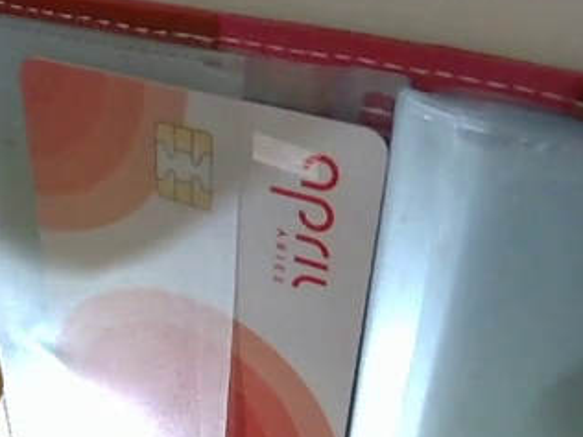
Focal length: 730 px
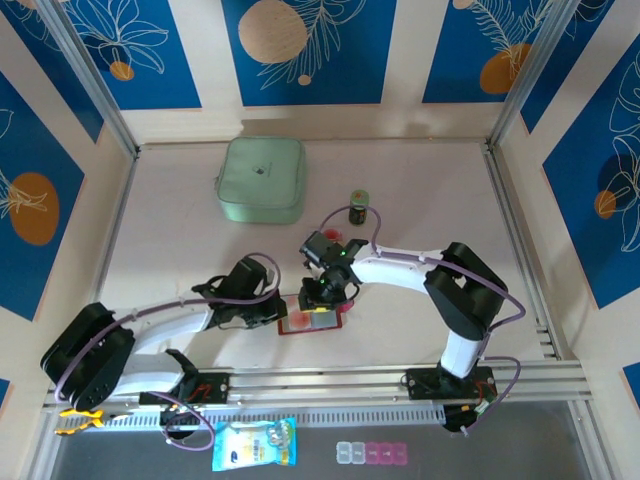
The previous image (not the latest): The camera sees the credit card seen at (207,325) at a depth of 10.9 centimetres.
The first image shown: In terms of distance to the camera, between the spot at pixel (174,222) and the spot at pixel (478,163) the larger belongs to the spot at pixel (174,222).
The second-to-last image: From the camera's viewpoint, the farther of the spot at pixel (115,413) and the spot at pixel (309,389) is the spot at pixel (115,413).
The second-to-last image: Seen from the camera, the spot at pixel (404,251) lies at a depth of 8.8 centimetres.
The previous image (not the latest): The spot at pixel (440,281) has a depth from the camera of 8.7 centimetres.
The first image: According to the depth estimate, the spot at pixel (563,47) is 7.9 centimetres from the camera.
